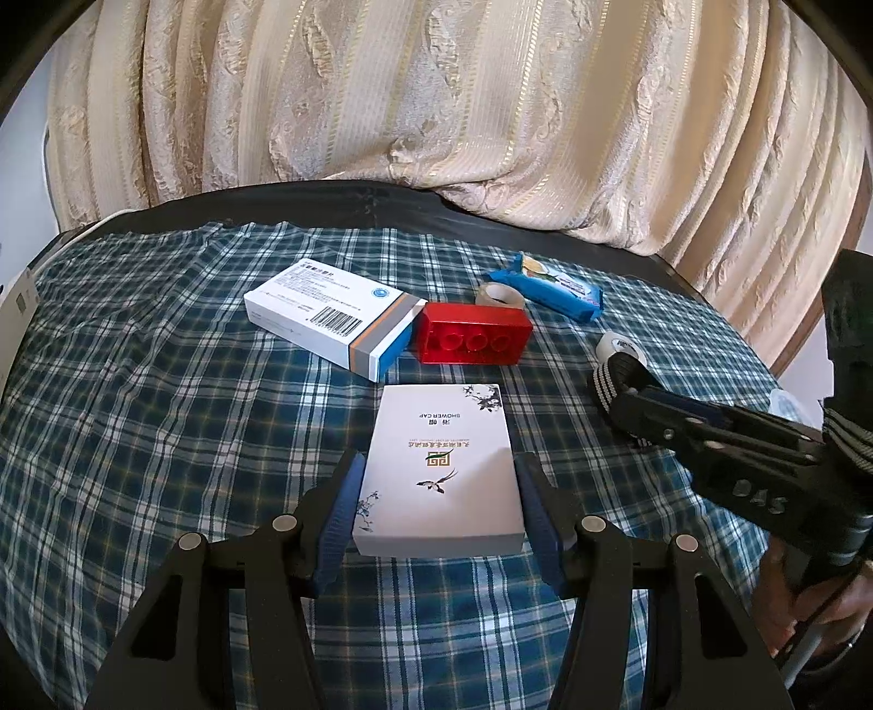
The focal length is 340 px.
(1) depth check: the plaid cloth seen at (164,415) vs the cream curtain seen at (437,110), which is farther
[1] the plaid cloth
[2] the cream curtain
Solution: [2] the cream curtain
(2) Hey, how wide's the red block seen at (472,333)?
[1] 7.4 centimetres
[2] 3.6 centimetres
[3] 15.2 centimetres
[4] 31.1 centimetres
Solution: [2] 3.6 centimetres
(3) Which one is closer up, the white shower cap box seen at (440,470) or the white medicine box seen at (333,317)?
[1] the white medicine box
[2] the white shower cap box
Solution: [2] the white shower cap box
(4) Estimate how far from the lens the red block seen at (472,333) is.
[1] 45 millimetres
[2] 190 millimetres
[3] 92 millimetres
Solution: [2] 190 millimetres
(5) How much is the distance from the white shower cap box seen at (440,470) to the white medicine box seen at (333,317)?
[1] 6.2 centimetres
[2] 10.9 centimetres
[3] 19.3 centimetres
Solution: [2] 10.9 centimetres
